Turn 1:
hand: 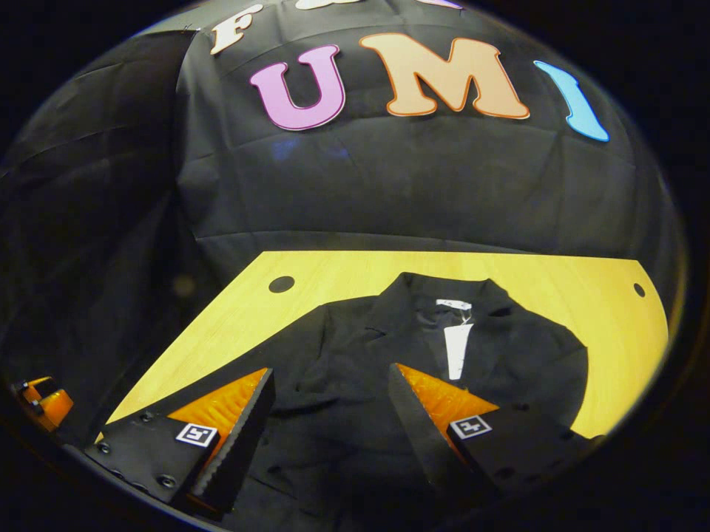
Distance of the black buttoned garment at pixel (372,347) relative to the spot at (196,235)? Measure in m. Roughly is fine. Around 0.94 m.
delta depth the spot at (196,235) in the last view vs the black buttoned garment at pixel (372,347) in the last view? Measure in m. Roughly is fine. That's about 0.57 m.
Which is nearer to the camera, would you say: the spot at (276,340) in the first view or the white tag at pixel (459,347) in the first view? The white tag at pixel (459,347) in the first view, by the look of it.
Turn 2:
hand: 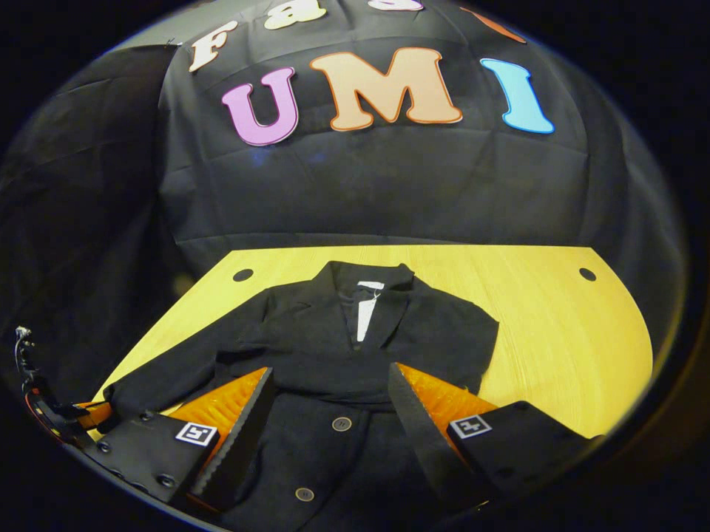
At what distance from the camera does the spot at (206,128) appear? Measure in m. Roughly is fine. Approximately 0.62 m.
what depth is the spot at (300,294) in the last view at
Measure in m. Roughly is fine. Somewhere near 0.45 m.
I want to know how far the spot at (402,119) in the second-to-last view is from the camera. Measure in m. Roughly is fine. Roughly 0.49 m.
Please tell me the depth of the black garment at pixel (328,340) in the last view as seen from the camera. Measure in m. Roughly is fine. About 0.34 m from the camera.
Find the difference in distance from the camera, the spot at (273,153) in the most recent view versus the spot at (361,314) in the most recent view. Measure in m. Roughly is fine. About 0.27 m further away.
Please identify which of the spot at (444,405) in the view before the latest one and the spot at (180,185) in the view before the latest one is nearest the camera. The spot at (444,405) in the view before the latest one is the nearer one.
